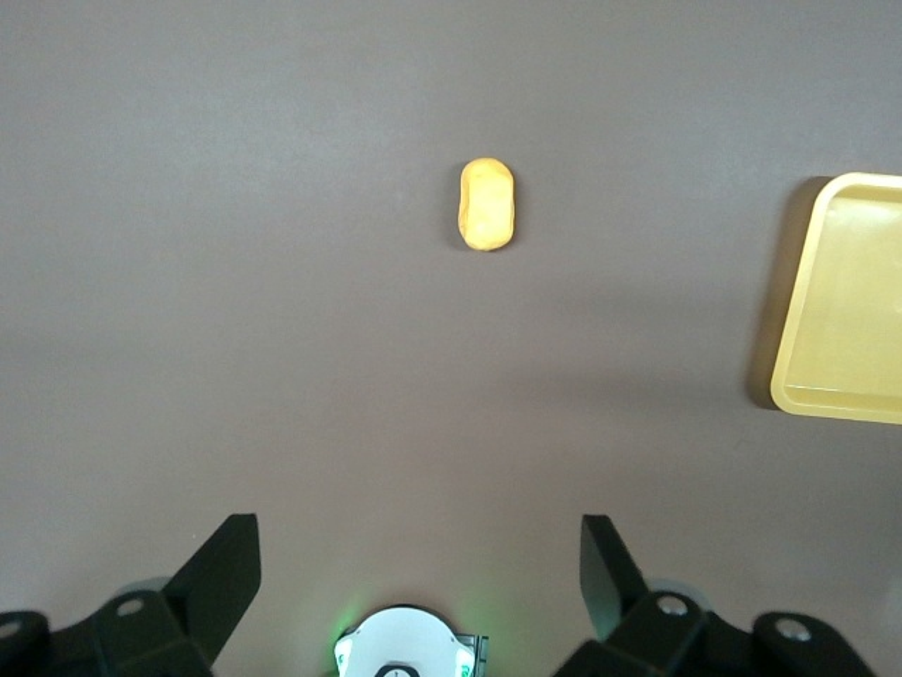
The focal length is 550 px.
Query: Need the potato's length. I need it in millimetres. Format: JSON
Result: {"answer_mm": 93}
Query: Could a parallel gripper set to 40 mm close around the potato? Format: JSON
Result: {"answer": false}
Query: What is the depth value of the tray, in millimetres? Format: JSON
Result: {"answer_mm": 604}
